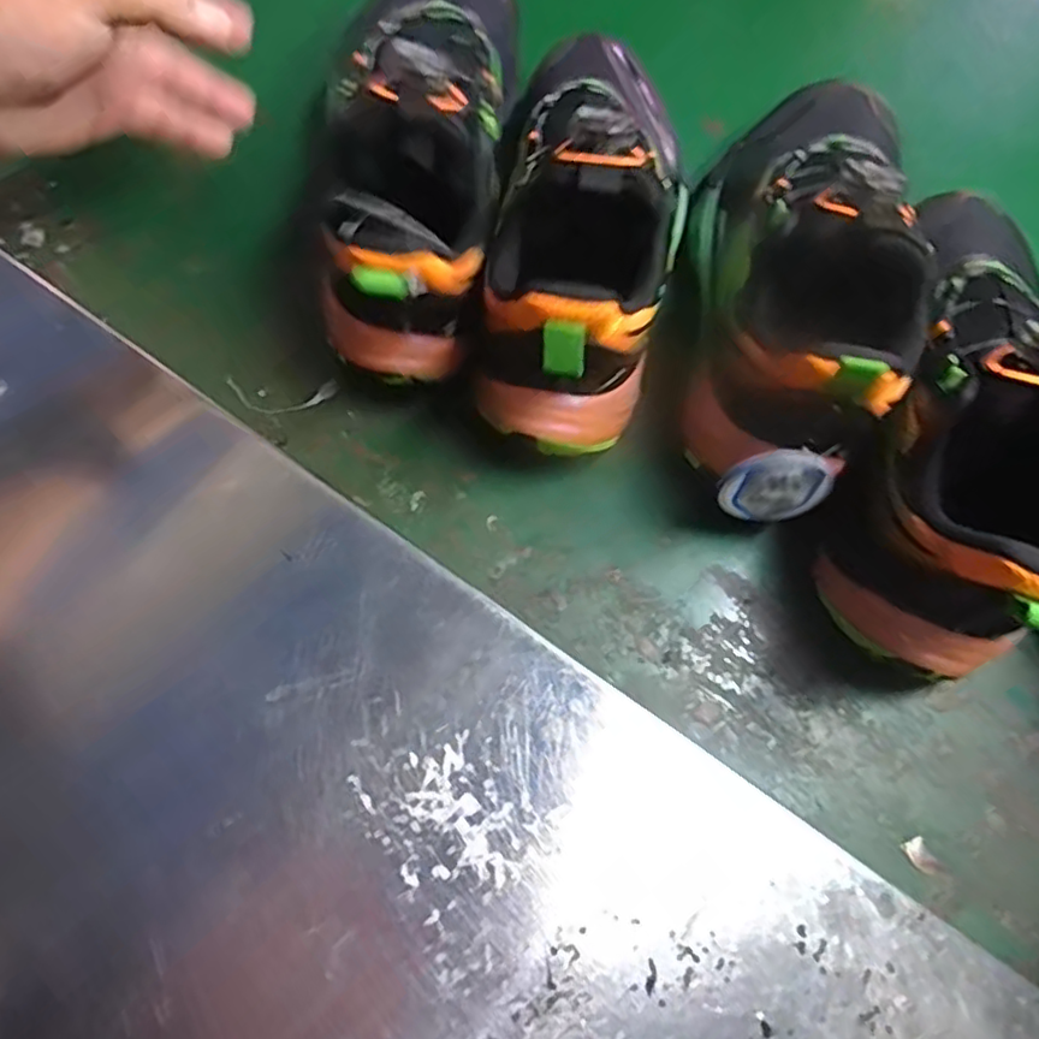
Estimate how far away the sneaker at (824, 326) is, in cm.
35.6
